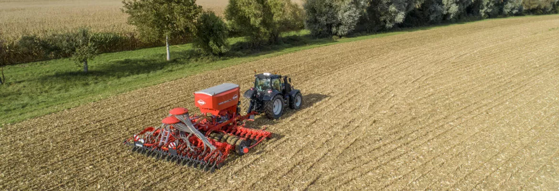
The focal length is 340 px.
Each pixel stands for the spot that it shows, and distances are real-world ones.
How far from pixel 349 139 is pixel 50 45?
19.2 meters

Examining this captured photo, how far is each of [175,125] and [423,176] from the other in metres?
7.05

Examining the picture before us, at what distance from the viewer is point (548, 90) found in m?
17.1

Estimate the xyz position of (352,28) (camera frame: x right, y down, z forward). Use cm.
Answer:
(817, -742, 3838)

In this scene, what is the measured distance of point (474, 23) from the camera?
173 ft

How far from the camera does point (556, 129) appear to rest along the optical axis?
12.5 meters

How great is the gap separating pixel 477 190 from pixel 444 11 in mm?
49345

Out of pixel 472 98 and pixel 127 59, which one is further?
pixel 127 59

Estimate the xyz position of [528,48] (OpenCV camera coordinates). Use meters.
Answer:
(20.57, -3.88, 28.44)

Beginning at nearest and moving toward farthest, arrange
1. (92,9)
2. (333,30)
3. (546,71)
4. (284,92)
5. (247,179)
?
(247,179) → (284,92) → (546,71) → (333,30) → (92,9)

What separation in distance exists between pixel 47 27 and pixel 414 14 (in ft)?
150

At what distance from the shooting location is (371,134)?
12070mm

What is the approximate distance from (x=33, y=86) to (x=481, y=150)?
2161 centimetres

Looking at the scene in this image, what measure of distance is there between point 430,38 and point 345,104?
2472cm

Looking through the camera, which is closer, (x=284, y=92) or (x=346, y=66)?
(x=284, y=92)

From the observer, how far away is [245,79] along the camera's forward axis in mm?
20500

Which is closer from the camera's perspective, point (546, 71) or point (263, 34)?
point (546, 71)

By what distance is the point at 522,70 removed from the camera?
21047mm

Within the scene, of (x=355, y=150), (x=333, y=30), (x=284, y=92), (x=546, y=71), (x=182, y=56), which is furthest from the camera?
(x=333, y=30)

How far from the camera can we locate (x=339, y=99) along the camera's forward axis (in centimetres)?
1611

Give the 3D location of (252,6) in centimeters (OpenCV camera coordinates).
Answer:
(-227, -762, 2947)

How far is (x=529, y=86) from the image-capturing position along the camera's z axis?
17875 mm

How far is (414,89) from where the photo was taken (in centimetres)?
1752
